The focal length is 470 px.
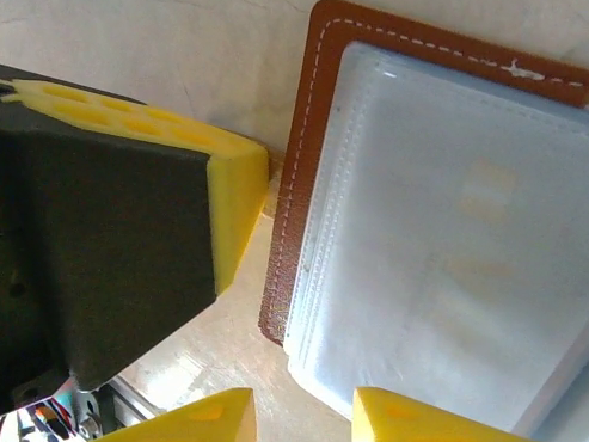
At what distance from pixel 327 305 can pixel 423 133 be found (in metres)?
0.055

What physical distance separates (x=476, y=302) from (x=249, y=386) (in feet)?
0.382

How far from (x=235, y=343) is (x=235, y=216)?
0.286ft

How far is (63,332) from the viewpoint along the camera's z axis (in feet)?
0.302

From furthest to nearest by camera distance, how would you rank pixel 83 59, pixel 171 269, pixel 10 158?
pixel 83 59 > pixel 171 269 > pixel 10 158

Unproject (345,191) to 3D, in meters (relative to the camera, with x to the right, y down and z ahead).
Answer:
(0.012, -0.007, 0.111)

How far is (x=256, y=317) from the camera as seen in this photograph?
0.166 meters

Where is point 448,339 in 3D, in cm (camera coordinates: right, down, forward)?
(3.5, 2.7, 10.4)

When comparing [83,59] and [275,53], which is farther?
[83,59]

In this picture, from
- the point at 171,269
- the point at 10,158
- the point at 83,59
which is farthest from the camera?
the point at 83,59

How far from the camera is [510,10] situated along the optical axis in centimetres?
8.6

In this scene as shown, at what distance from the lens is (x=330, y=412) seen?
161mm

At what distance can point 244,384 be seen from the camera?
0.187 meters

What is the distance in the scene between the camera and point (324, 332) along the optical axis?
0.429 ft

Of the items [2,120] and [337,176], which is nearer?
[2,120]

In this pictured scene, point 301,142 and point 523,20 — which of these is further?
point 301,142

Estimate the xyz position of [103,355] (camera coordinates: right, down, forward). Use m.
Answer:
(-0.040, 0.028, 0.098)

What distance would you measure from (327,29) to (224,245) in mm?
54

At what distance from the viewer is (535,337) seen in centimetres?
9.0

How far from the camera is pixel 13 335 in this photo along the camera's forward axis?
9.1 cm

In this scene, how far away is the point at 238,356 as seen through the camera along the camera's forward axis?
0.182 meters

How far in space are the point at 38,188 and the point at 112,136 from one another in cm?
1.6

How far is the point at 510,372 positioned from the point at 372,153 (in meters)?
0.054
